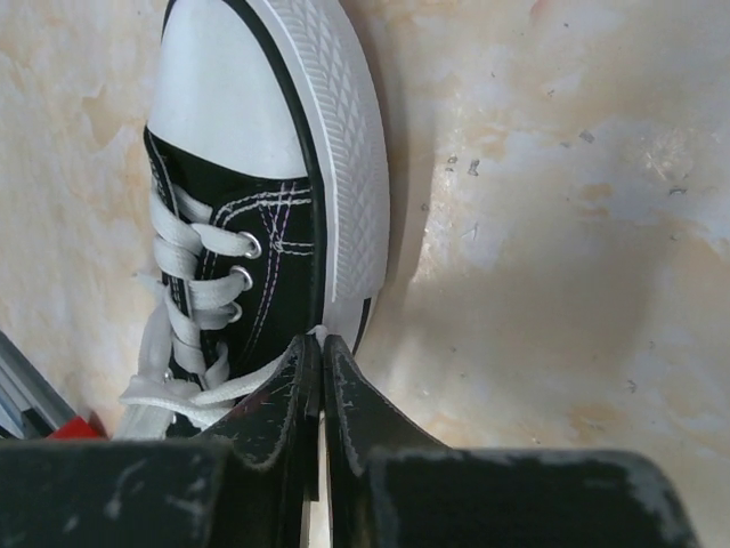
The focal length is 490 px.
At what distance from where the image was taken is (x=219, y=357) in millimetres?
165

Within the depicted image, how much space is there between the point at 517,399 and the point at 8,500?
133 mm

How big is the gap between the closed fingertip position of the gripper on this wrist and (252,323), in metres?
0.032

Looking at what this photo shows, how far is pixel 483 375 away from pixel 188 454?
0.413 ft

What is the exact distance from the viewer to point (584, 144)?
0.386 ft

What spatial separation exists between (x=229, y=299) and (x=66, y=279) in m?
0.240

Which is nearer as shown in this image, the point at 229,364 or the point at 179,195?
the point at 179,195

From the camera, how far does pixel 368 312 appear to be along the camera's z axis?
158 millimetres

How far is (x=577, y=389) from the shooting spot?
132 millimetres

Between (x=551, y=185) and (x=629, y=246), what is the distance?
23mm

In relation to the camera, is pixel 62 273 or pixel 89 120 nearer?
pixel 89 120

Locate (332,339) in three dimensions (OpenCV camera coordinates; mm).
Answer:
(-9, 18, 135)

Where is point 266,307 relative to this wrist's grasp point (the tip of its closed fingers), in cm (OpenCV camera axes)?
(-1.9, -1.1, 1.1)

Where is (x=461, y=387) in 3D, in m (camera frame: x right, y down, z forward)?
(0.029, 0.035, 0.154)

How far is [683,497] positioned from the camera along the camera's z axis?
122 mm

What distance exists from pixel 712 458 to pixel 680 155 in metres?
0.069

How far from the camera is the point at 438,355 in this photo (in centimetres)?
15.6

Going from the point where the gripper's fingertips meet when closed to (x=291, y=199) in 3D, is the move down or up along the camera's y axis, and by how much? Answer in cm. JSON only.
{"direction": "up", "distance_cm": 4.2}

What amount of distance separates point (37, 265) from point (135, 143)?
19.6 centimetres

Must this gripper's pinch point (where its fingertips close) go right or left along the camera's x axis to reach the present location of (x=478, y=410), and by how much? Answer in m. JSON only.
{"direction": "right", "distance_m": 0.048}

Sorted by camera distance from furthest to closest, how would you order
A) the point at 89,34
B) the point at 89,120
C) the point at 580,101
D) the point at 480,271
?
1. the point at 89,120
2. the point at 89,34
3. the point at 480,271
4. the point at 580,101

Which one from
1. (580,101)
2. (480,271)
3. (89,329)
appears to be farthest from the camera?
(89,329)

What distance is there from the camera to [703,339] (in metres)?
0.113

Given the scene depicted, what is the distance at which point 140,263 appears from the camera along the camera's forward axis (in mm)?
260

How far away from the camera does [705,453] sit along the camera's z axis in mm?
117

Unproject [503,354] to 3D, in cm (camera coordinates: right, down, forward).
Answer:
(3.9, 2.3, 14.3)

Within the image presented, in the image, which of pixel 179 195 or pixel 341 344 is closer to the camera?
pixel 341 344
